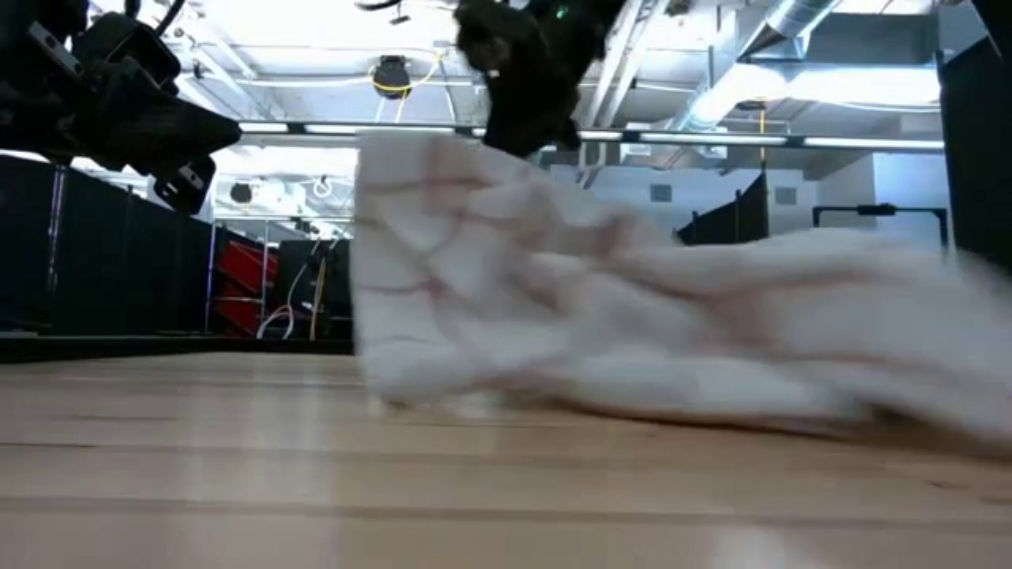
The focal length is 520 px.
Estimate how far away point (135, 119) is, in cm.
35.5
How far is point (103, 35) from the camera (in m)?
0.372
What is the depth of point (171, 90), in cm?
43.1
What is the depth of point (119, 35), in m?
0.372
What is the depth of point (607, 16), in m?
0.401
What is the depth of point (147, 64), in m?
0.397
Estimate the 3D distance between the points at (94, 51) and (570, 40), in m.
0.342
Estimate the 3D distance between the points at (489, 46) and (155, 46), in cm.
25.7
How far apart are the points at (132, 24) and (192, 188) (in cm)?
12.8
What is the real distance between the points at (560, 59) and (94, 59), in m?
0.329
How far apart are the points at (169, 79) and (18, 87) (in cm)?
12.8
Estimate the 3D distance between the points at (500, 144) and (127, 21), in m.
0.287
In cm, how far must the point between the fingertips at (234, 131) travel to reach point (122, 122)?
6.7
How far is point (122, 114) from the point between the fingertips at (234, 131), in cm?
6.8
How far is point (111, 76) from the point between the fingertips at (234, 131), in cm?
7.9
